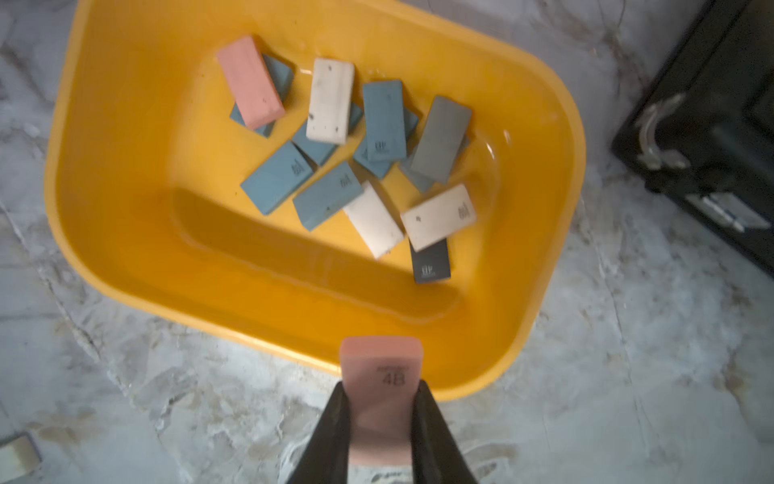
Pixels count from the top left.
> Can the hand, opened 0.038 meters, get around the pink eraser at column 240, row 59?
Yes.
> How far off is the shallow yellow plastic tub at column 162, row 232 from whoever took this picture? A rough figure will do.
Around 0.17 meters.
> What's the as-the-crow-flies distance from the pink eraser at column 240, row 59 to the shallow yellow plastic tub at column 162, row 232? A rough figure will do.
Around 0.11 meters.
